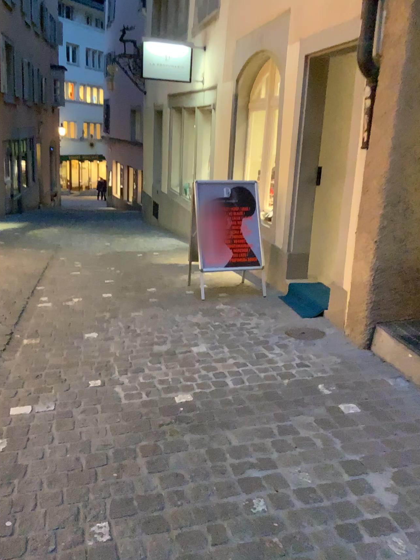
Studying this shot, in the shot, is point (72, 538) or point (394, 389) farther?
point (394, 389)

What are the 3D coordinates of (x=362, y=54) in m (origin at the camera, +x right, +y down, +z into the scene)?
(0.96, -1.42, 3.22)

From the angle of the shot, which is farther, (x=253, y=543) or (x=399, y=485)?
(x=399, y=485)

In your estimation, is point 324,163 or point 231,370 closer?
point 231,370

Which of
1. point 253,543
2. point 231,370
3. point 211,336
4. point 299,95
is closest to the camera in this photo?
point 253,543

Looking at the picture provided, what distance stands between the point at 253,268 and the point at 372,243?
70.4 inches

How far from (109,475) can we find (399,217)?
235cm

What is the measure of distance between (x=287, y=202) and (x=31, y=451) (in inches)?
128

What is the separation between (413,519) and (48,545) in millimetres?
1302

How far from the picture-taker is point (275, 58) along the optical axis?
16.2 feet

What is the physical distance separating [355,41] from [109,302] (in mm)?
2851

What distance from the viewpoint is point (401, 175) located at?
3.24 meters

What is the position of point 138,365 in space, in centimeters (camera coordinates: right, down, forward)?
(-44, 53, 322)

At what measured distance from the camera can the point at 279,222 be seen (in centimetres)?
484

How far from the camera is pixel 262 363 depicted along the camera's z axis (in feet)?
10.8

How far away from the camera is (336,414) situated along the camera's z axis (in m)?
2.65

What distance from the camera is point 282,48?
4762 mm

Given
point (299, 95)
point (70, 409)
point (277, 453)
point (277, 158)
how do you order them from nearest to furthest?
point (277, 453) → point (70, 409) → point (299, 95) → point (277, 158)

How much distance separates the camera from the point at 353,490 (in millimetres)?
2076

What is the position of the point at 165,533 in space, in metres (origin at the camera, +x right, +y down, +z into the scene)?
(-0.16, 0.89, 1.83)

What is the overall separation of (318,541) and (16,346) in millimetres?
2483

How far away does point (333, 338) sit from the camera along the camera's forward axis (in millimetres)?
3695

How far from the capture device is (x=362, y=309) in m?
3.42
